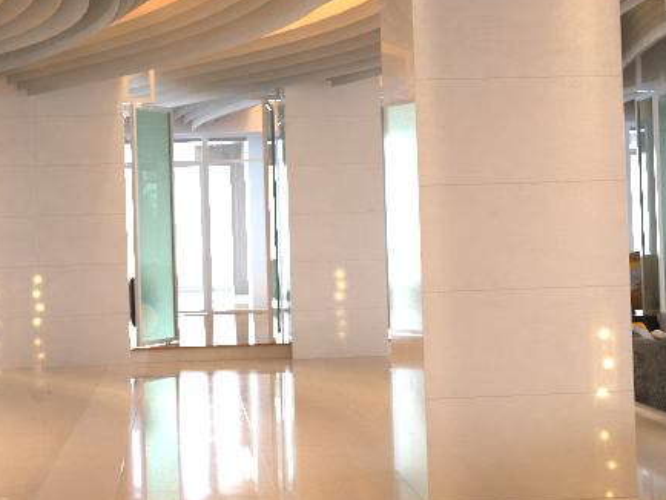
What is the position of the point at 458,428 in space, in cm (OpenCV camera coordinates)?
(73, 104, 804)

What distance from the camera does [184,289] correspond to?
2503 centimetres

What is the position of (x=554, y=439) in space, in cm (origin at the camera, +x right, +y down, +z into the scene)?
(130, 111, 811)

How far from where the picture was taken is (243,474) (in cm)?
924

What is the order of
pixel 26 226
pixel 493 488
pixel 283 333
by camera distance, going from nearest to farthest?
1. pixel 493 488
2. pixel 26 226
3. pixel 283 333

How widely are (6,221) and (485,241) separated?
10.7m

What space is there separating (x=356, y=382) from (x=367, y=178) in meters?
3.79

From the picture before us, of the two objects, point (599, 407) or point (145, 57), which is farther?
point (145, 57)

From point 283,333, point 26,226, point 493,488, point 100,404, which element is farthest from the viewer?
point 283,333

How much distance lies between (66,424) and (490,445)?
514 centimetres

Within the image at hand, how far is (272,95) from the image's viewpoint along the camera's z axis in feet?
58.9

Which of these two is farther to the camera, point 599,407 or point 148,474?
point 148,474

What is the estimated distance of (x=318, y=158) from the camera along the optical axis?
1757 cm

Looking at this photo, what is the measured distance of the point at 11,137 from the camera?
17.4 meters

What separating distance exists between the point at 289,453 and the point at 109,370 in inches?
281

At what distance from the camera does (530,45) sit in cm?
807

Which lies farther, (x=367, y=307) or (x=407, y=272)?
(x=367, y=307)

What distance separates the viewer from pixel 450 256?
316 inches

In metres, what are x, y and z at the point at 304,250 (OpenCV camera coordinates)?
(-0.37, 0.01, 17.56)

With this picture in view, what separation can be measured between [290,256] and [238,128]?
751 cm

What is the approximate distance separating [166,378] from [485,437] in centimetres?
814

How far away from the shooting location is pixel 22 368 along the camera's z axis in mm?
17329

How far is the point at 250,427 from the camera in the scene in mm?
11508
